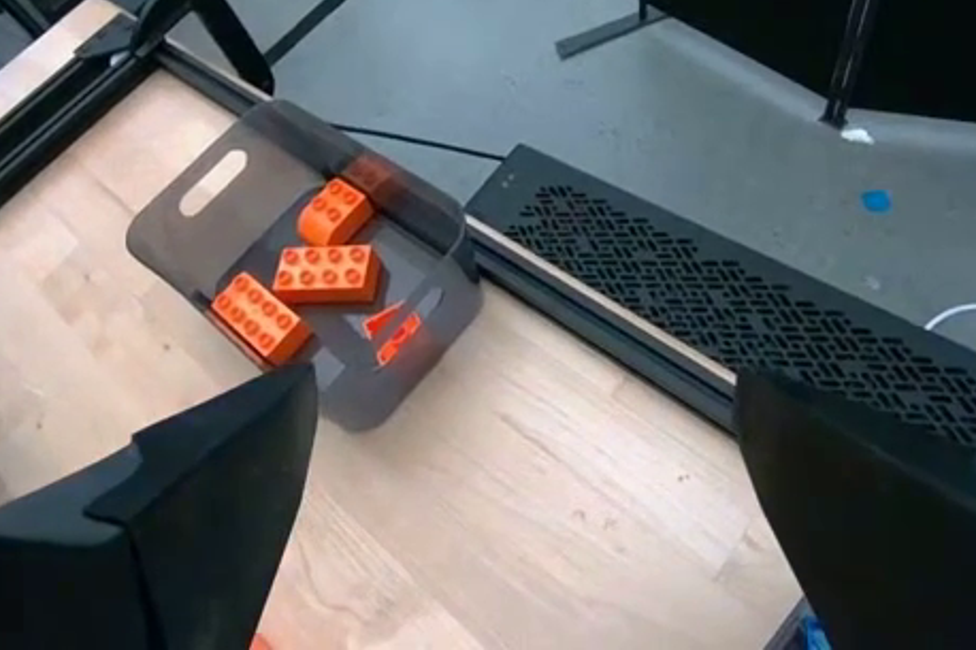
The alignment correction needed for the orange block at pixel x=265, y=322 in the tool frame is 14.3 centimetres to the left and 12.8 centimetres down.
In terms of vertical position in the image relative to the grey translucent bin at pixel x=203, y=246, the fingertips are further down.
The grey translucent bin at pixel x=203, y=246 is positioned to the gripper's left.
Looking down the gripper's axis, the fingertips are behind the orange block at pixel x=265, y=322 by 30.0 centimetres.
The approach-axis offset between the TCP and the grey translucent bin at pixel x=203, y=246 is 35.1 centimetres.
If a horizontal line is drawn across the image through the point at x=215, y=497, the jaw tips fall above it.
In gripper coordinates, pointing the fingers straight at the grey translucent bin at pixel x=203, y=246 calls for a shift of 19.6 centimetres to the left and 9.4 centimetres down.
